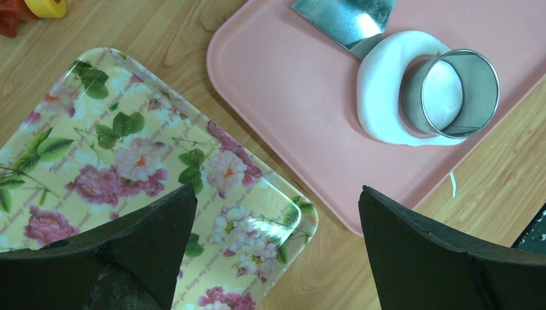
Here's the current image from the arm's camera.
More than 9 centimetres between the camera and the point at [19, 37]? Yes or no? yes
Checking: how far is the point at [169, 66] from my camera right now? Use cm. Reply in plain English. The depth of the point at [169, 66] is 21.4 centimetres.
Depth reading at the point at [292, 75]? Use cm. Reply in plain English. The camera sees the point at [292, 75] at a depth of 22.9 centimetres.
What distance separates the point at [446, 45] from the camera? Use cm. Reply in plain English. The point at [446, 45] sits 24.7 centimetres from the camera.
